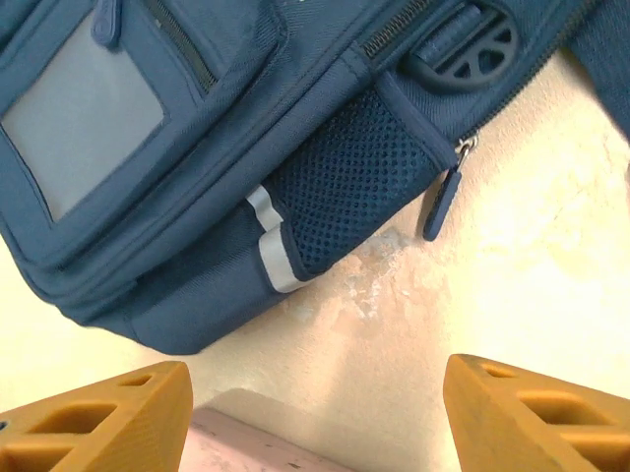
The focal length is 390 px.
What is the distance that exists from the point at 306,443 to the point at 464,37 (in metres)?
0.174

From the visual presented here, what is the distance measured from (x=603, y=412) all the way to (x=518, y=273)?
0.083 meters

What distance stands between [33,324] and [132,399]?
0.978ft

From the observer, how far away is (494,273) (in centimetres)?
14.4

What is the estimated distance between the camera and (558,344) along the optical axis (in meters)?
0.131

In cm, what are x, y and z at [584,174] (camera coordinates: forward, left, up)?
(13.3, -9.5, 2.1)

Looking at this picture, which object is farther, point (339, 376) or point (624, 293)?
point (339, 376)

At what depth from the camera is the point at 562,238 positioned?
13.4 cm

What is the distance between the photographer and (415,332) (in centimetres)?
15.7

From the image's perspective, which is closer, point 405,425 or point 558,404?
point 558,404

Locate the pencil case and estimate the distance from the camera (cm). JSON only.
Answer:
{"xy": [258, 438], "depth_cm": 18.3}

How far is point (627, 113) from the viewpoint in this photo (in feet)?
0.414

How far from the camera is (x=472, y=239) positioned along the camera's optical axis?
150 mm

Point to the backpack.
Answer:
(197, 167)

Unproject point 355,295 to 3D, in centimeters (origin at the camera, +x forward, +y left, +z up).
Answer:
(17.2, -2.0, -2.6)

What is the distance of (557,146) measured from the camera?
0.453ft

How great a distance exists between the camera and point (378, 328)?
0.165 meters

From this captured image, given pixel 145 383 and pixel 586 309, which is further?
pixel 586 309

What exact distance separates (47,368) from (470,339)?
0.985ft
